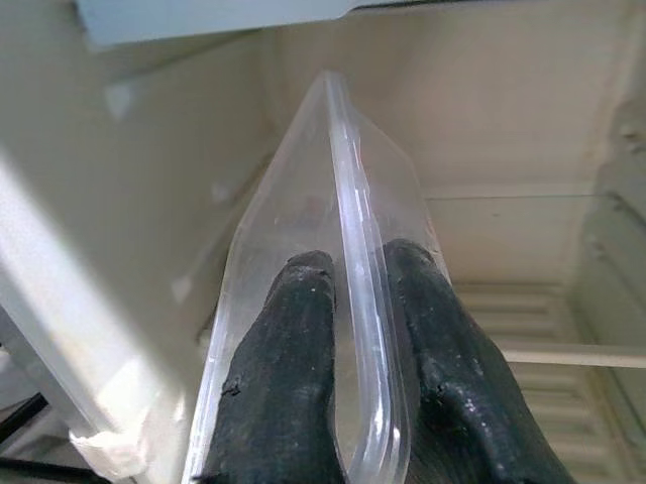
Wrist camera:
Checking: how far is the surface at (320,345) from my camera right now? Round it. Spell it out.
six centimetres

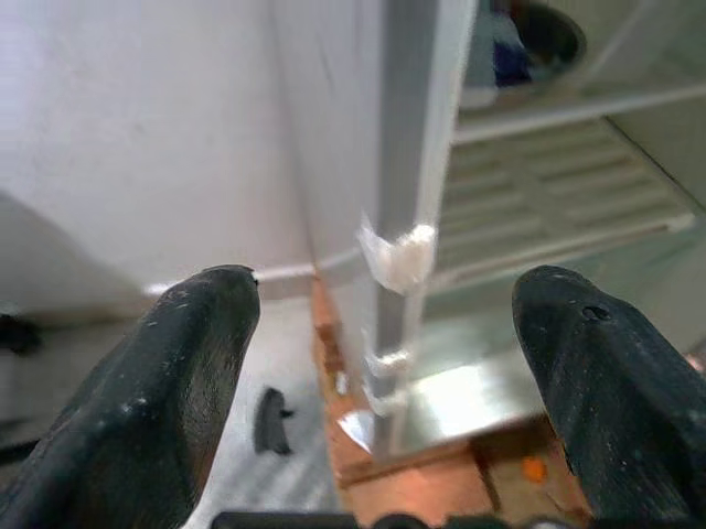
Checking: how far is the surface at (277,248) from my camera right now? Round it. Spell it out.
eighty-seven centimetres

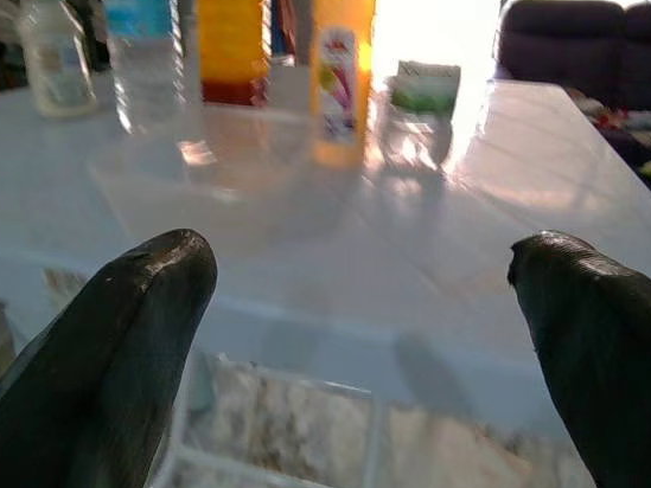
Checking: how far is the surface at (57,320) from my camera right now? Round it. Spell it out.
seven centimetres

